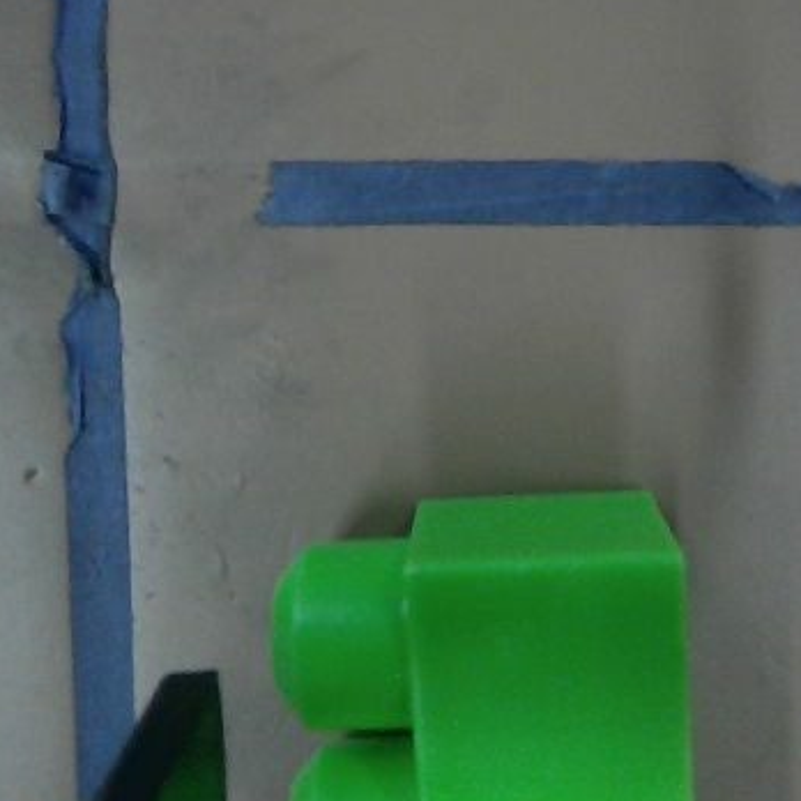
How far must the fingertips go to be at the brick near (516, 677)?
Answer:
0.8 in
